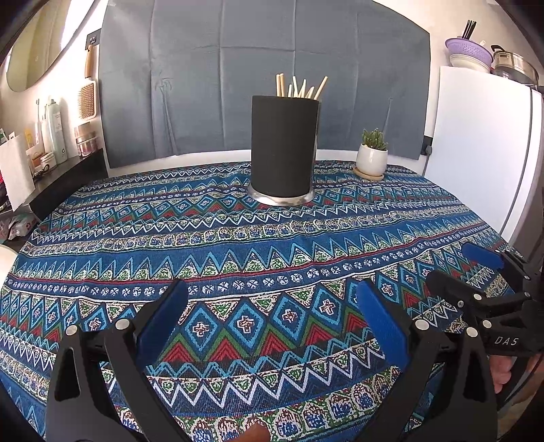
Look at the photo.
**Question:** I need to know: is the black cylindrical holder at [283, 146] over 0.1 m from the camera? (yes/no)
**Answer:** Yes.

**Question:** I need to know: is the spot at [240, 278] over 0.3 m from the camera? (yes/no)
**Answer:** No.

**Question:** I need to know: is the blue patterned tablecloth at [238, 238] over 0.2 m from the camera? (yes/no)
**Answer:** Yes.

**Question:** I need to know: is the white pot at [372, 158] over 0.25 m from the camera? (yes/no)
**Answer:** Yes.

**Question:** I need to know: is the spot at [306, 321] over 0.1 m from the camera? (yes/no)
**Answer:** Yes.

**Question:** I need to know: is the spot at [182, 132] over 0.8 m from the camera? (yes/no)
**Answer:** No.

